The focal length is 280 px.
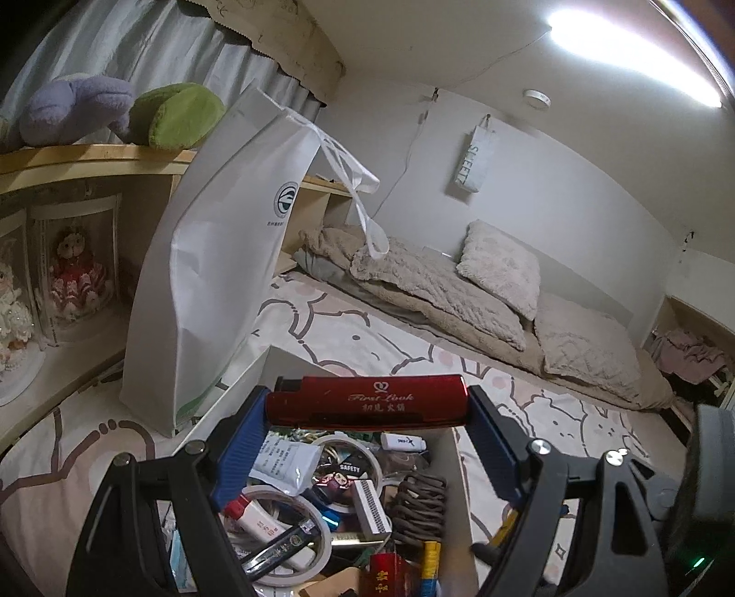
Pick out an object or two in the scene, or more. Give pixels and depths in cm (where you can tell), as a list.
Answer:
- red lighter [368, 397]: 10.4 cm
- wooden shelf [92, 156]
- tall white paper bag [216, 285]: 24.5 cm
- white box [239, 395]

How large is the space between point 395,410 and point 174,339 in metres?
0.20

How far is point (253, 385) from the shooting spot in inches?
12.76

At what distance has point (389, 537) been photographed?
0.649ft

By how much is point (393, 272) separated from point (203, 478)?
33.21 inches

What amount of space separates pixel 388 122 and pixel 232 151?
1.23 metres

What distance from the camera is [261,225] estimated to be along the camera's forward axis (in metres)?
0.28

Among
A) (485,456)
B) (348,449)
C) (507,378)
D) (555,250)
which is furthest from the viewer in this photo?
(555,250)

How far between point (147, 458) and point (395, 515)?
0.892ft

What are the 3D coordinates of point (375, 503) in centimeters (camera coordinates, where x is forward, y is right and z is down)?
(22.0, 1.1, 17.5)

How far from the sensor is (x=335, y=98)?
107.7 cm

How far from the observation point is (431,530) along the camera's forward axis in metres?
0.21

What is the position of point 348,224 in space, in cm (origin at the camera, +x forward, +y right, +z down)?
(128.1, -7.3, -42.6)

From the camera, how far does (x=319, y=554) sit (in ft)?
0.51

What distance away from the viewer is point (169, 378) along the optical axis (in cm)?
22.2

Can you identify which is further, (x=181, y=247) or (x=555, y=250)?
(x=555, y=250)

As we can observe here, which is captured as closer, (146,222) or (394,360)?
(146,222)

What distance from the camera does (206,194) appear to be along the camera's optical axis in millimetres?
171
